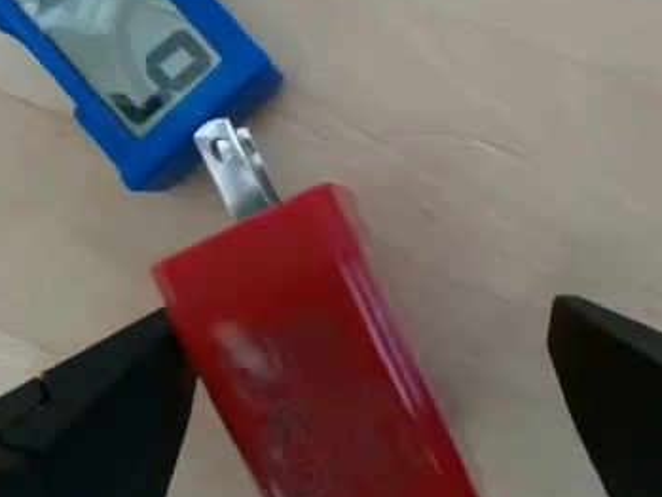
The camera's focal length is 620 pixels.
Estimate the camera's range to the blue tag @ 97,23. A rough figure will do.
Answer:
roughly 0.12 meters
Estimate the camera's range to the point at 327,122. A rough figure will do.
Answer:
roughly 0.12 meters
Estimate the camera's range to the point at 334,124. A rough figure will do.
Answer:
roughly 0.12 meters
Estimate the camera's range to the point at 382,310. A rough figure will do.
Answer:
roughly 0.09 meters
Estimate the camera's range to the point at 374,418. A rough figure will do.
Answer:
roughly 0.09 meters
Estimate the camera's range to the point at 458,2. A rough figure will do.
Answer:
roughly 0.12 meters
